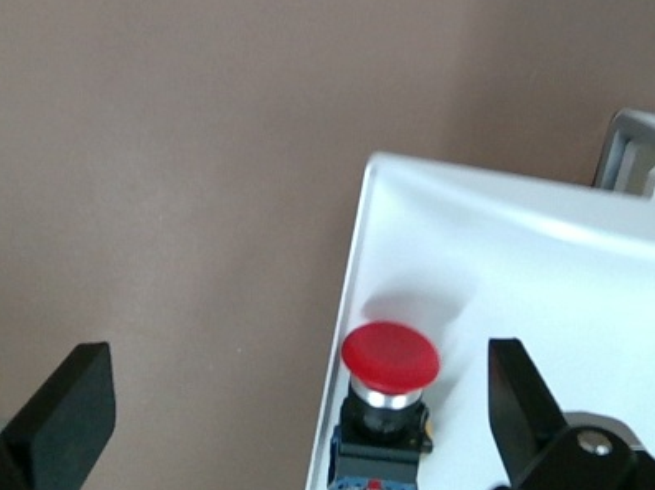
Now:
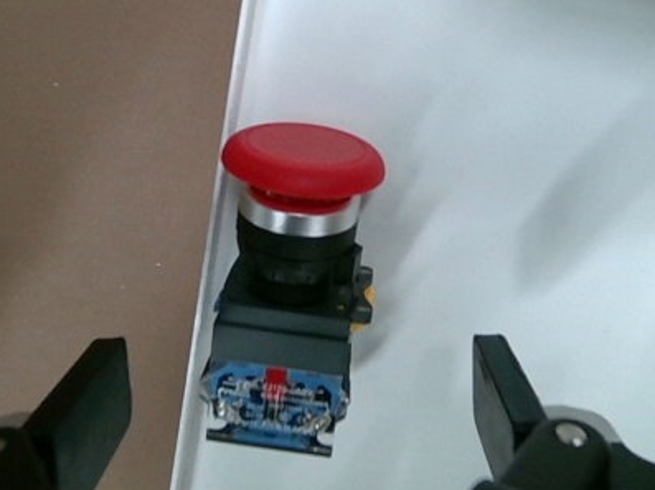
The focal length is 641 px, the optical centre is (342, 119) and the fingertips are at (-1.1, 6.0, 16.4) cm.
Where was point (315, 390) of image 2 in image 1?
out of view
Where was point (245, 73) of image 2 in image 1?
[348, 294]
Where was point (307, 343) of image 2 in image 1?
[394, 465]
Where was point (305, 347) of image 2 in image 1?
[392, 468]
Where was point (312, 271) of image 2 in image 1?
[397, 425]
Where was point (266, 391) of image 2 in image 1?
out of view
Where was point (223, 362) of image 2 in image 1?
[342, 476]
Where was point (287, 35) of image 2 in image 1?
[377, 267]
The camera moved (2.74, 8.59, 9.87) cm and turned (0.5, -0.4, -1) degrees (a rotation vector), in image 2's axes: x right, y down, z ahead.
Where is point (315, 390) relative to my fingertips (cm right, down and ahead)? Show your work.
Match in image 1: out of view, so can't triangulate
Depth by eye ≈ 15.2 cm
Right of the camera = (x - centre x) · depth / focal length = (315 - 342) · 15.2 / 641 = -0.6 cm
Down from the camera = (y - centre y) · depth / focal length = (390 - 119) · 15.2 / 641 = 6.4 cm
From the fingertips = (right, down, depth) - fingertips = (-0.6, 6.4, 15.2) - (-1.1, 6.0, 16.4) = (0.5, 0.4, -1.2) cm
If I closed now, would that point be between the fingertips? yes
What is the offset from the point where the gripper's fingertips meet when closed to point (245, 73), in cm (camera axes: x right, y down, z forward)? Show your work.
Match in image 1: (348, 294)
Lens distortion: small
With the camera's turn undone = (348, 294) rotated by (-0.5, 0.4, 1) degrees = (349, 300)
Shift in y = 300 - 73 = 227 px
Pixels from centre = 300 - 119 = 181 px
Depth = (focal length · move down - pixels from centre · move ahead) / shift = (641 · 8.59 - 181 · 9.87) / 227 = (5506.19 - 1786.47) / 227 = 3719.72 / 227 = 16.4 cm
Right of the camera = (x - centre x) · depth / focal length = (245 - 342) · 16.4 / 641 = -2.5 cm
Down from the camera = (y - centre y) · depth / focal length = (73 - 119) · 16.4 / 641 = -1.2 cm
From the fingertips = (right, down, depth) - fingertips = (-2.5, -1.2, 16.4) - (-1.1, 6.0, 16.4) = (-1.4, -7.2, 0.0) cm
If I closed now, would that point be between the fingertips? no
